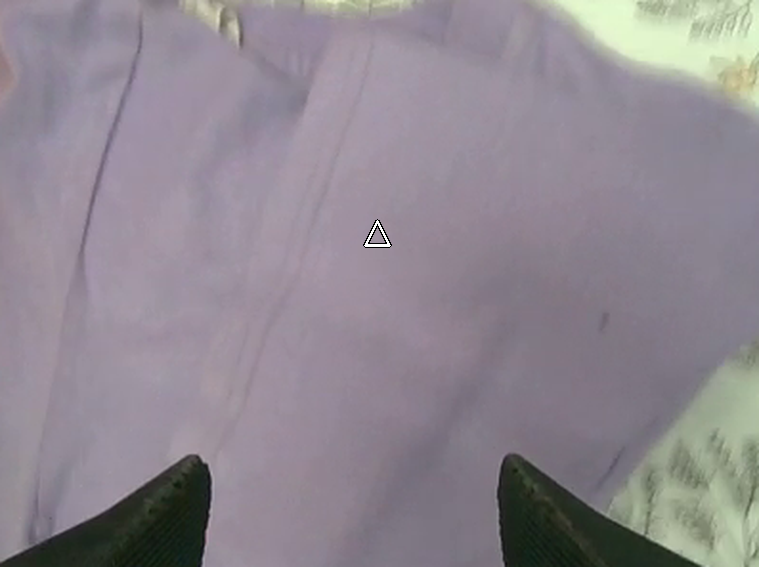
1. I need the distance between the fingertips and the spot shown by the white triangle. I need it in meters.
0.135 m
